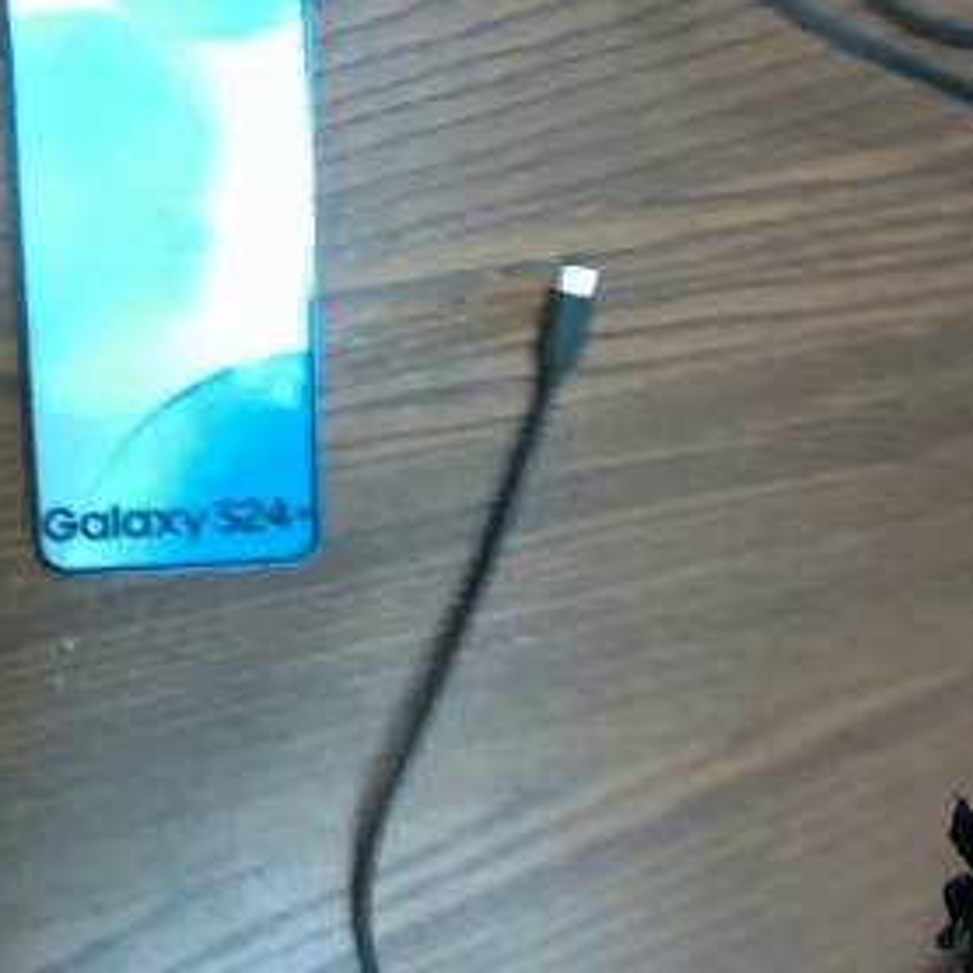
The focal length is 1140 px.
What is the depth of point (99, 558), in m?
0.300
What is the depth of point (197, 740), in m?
0.321
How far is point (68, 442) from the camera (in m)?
0.294
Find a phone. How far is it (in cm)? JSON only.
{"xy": [155, 29], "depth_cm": 28.1}
